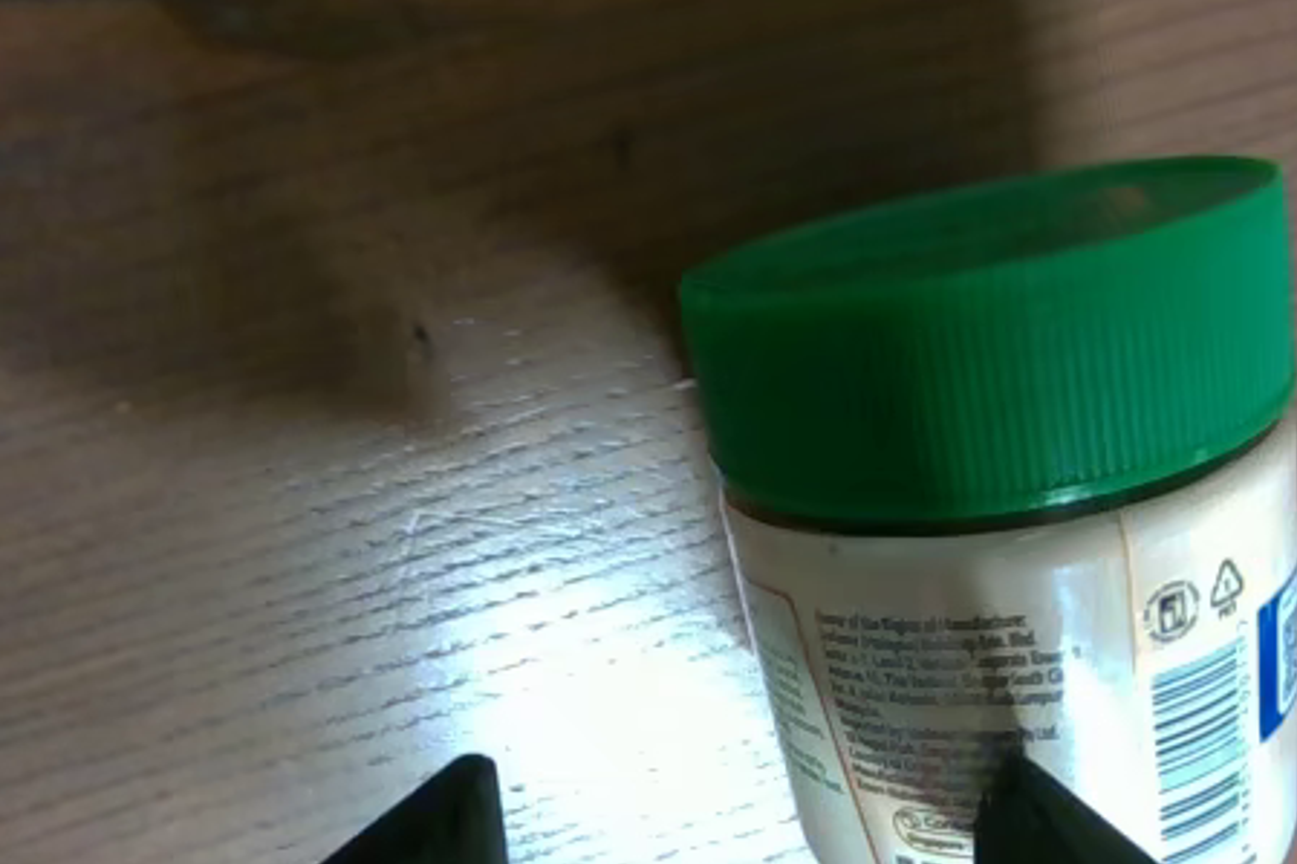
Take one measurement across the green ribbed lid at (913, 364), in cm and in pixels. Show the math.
Real size ≈ 6.1 cm
Opposite edges: (704, 404), (1289, 294)
Size in pixels = √((1289 - 704)² + (404 - 294)²) = 595 px
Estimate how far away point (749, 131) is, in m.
0.130
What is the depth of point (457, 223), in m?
0.124
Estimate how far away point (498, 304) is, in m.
0.129
